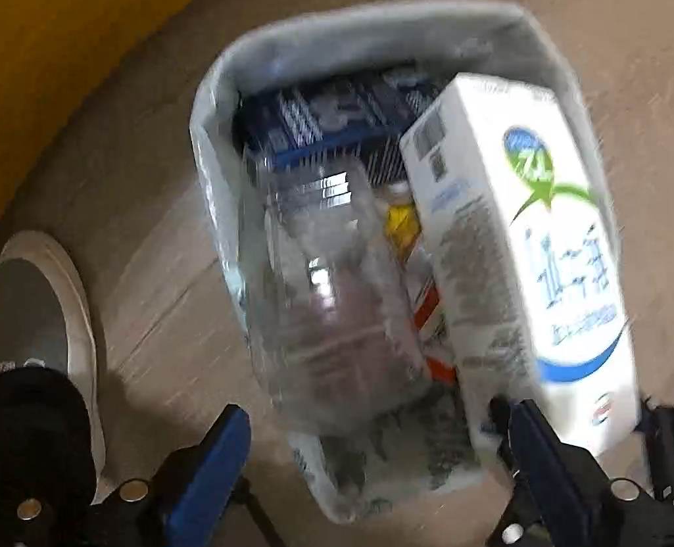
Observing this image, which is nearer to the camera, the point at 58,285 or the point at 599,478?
the point at 599,478

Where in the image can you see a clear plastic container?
(330, 296)

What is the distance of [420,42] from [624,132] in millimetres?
362

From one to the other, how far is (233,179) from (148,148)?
6.70 inches

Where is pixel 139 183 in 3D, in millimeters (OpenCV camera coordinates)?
(-172, -79, 316)

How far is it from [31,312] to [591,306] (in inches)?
16.63

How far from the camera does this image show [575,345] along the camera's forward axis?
152mm

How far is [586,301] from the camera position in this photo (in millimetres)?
157

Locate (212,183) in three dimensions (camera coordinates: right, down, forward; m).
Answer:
(-0.056, -0.041, 0.174)

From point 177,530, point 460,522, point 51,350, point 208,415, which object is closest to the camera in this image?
point 177,530

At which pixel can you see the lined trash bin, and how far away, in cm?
[265, 59], 17.0 cm

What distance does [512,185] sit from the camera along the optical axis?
0.536 feet

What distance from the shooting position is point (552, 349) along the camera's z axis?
150 millimetres

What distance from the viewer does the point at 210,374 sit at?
0.361 m

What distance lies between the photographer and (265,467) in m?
0.392

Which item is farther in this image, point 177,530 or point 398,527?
point 398,527

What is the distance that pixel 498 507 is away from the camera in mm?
456

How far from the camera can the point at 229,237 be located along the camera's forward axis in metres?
0.179

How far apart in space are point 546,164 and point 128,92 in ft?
1.072
